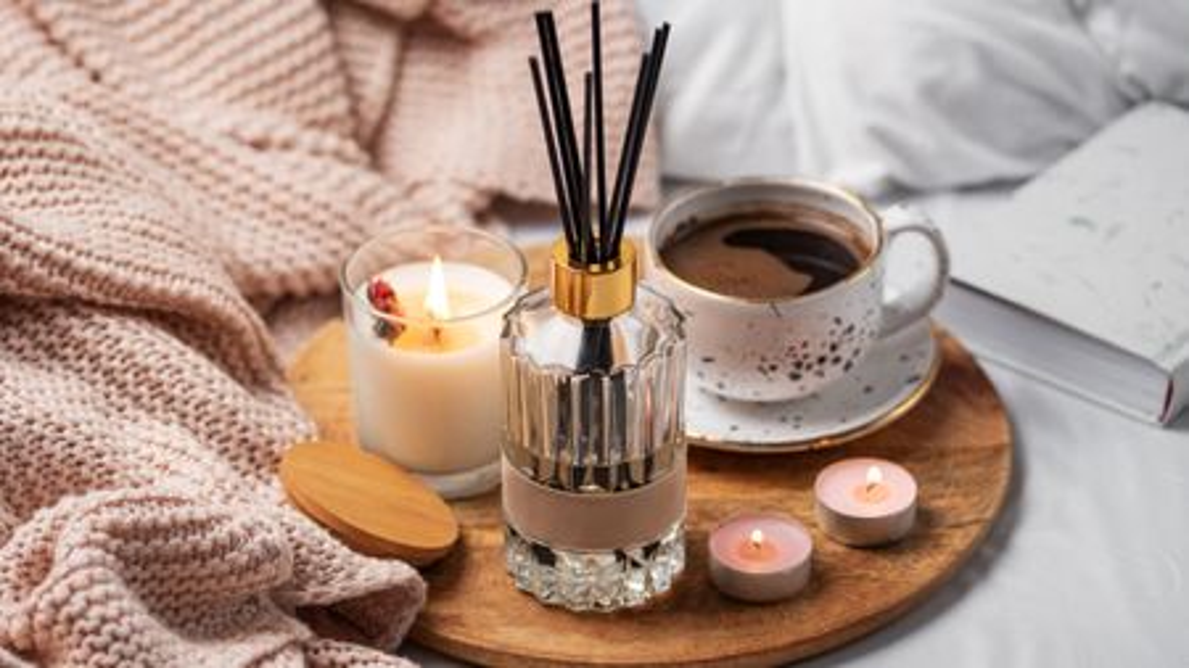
Please give distance of the black reed stick at 561,117 from the glass jar at 593,452. (Unit: meters) Reply in plain English.
I get 0.14 m.
Set the gripper width for the glass jar at 593,452: how wide is it, in meters? Reply in plain English.
Close to 0.07 m.
What's the actual width across the white ceramic coffee cup, in meters? Reply in plain English.
0.09 m wide.
